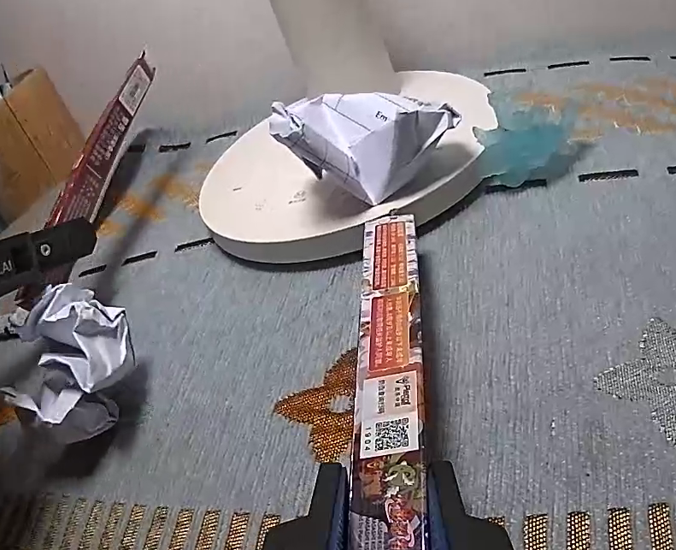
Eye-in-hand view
How far away does the spot at (337, 493) sit from the point where this was shot? In mm, please.
103 millimeters
Which is at less depth: the spot at (624, 544) or the spot at (519, 493)?
the spot at (624, 544)
delta depth the spot at (462, 21) vs the spot at (491, 517)? In mm, please.
191 millimeters
Please estimate how far the spot at (462, 21) lies from the spot at (491, 517). In mm, please.
301 millimeters
